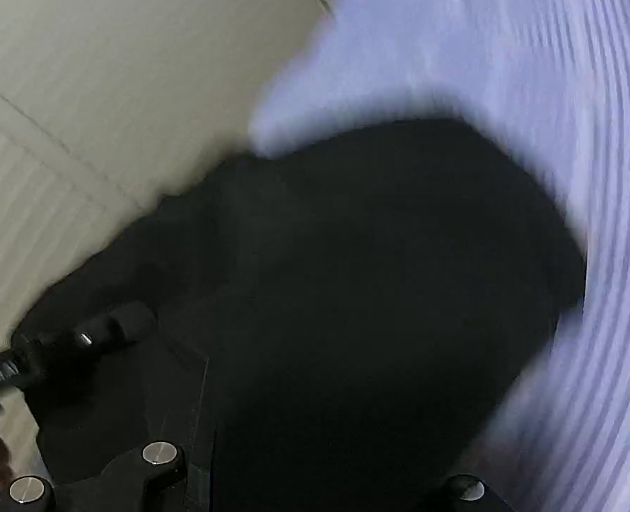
| camera depth of the point at (421, 18) | 9.2 in |
| camera depth of the point at (97, 76) | 31.1 in |
| camera depth of the point at (447, 102) | 7.3 in |
| camera depth of the point at (30, 138) | 27.9 in |
